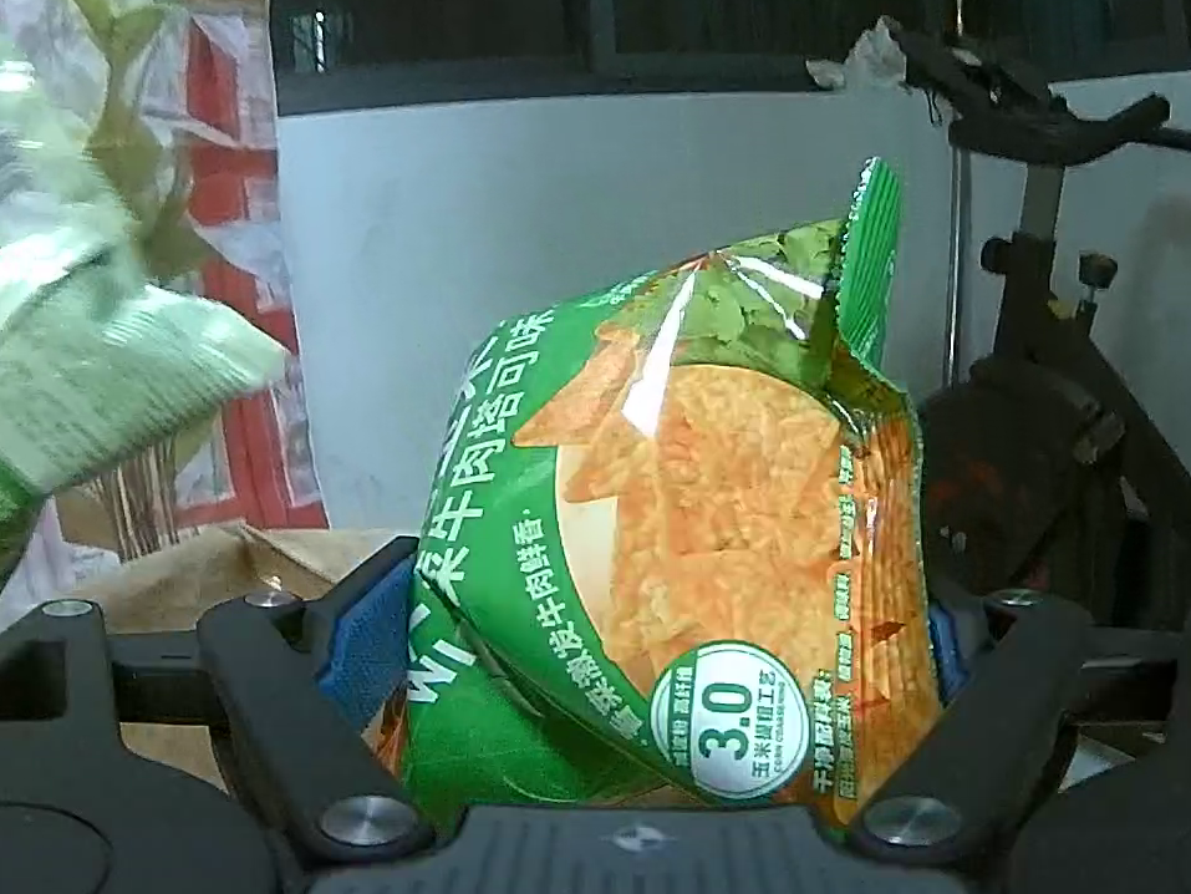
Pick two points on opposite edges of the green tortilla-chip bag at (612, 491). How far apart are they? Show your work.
True size ≈ 6.0 cm
Edges: (434, 490), (917, 493)
Size in pixels = √((917 - 434)² + (493 - 490)²) = 483 px
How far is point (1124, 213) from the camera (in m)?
1.298
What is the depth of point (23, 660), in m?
0.072
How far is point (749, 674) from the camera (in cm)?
9.1
